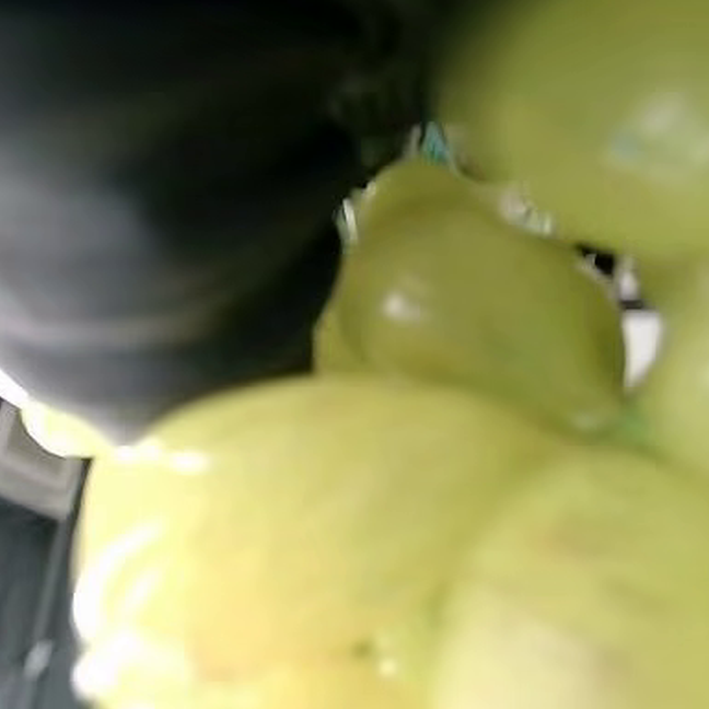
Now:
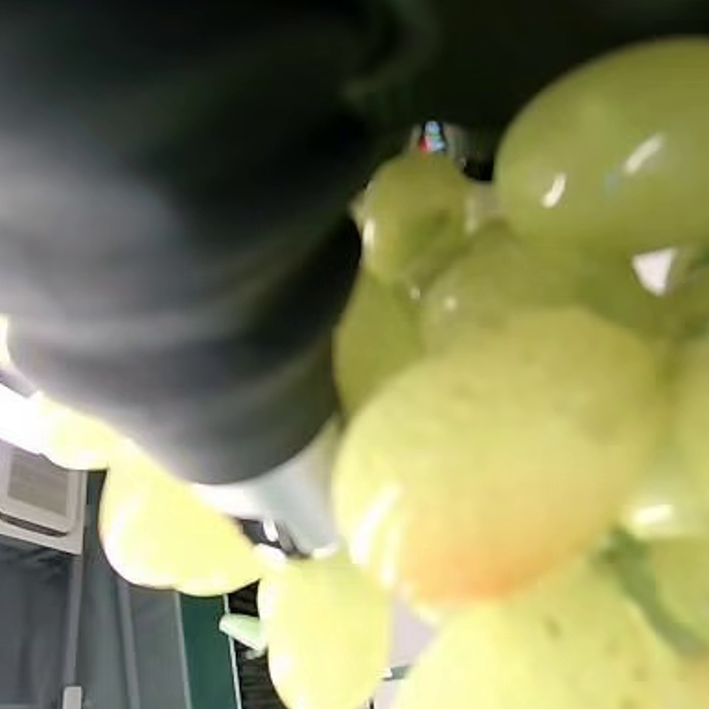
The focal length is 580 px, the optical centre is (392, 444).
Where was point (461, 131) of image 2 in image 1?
on the gripper
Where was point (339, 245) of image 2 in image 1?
on the gripper
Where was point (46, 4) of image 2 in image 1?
on the gripper
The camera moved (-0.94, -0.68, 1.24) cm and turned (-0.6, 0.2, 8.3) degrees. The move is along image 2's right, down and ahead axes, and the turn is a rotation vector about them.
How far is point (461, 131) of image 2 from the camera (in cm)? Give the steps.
Same point in image 1: it moves with the camera, so can't triangulate
Estimated depth ≈ 7.2 cm
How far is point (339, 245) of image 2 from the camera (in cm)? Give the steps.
Same point in image 1: it moves with the camera, so can't triangulate
Estimated depth ≈ 6.2 cm
